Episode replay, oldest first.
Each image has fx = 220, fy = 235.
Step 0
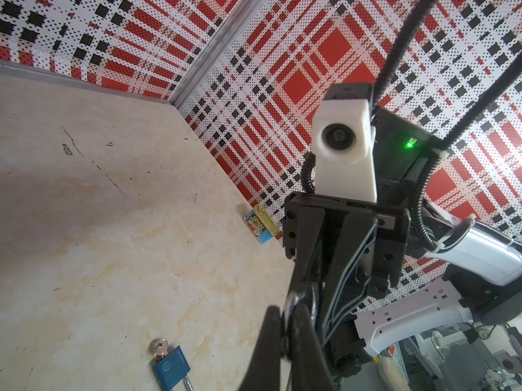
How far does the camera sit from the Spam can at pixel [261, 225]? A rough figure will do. ~630mm
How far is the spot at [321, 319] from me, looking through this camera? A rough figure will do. ~114mm
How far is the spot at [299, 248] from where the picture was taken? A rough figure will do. ~146mm
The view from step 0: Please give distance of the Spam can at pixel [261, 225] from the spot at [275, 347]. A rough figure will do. ~561mm
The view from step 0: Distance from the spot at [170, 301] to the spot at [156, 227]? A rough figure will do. ~130mm
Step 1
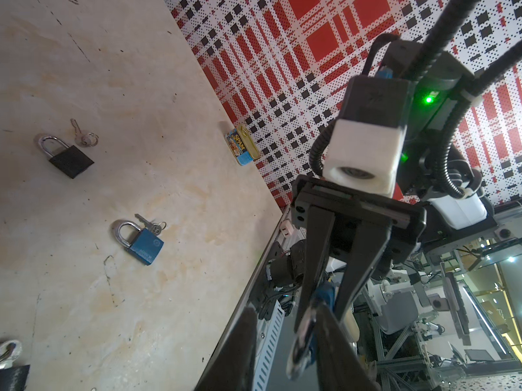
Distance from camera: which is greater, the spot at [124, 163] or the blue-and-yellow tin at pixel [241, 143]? The blue-and-yellow tin at pixel [241, 143]
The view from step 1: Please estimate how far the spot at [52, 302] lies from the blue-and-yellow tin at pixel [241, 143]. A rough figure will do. ~466mm
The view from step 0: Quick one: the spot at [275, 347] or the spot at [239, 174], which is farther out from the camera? The spot at [239, 174]
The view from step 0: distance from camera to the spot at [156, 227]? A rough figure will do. ~433mm
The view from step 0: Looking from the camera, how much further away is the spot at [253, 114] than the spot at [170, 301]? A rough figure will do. ~358mm
